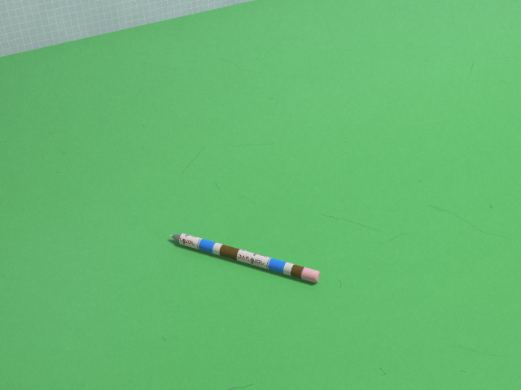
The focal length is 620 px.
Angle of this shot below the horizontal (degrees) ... 36
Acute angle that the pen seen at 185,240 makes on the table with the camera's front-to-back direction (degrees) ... 65
